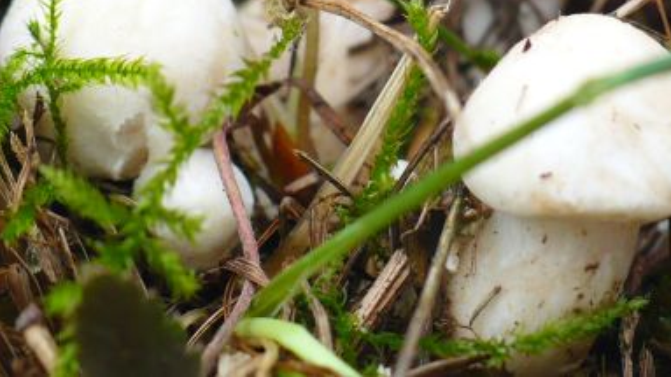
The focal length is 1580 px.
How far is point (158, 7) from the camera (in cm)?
19.7
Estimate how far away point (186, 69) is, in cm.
19.7
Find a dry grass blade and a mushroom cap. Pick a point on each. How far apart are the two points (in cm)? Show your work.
Dry grass blade: at (344, 169), depth ≈ 20.4 cm
Mushroom cap: at (594, 137), depth ≈ 17.2 cm
Difference across the image ≈ 2.9 cm
Depth difference = 20.4 - 17.2 = 3.2 cm
Distance = sqrt(difference across the image^2 + depth difference^2) = sqrt(2.9^2 + 3.2^2) = 4.3 cm
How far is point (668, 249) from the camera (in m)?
0.209
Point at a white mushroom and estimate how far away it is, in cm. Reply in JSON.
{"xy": [130, 30], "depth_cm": 19.5}
